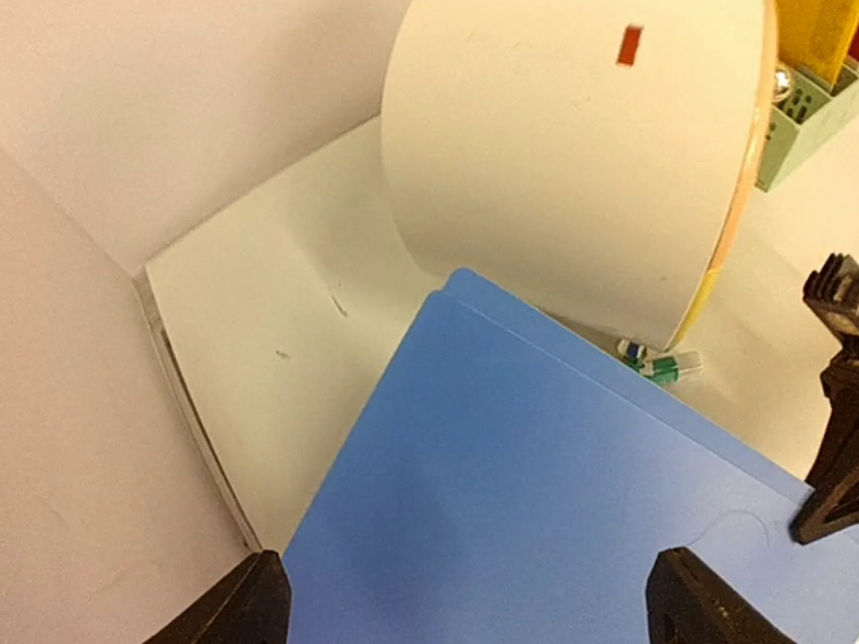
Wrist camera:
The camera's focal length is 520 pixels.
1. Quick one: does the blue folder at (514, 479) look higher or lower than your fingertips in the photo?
Higher
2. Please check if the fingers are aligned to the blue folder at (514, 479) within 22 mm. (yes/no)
No
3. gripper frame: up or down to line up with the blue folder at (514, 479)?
Down
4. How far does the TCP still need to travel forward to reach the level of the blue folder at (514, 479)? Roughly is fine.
0.08 m
